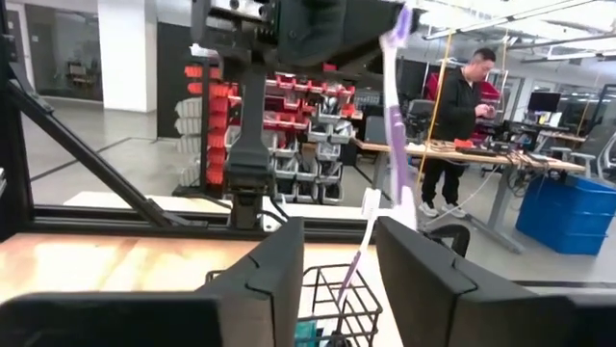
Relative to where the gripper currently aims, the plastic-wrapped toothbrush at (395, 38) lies 3.9 cm right and 6.7 cm up.
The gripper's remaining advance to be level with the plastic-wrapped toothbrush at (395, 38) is 9.8 cm.
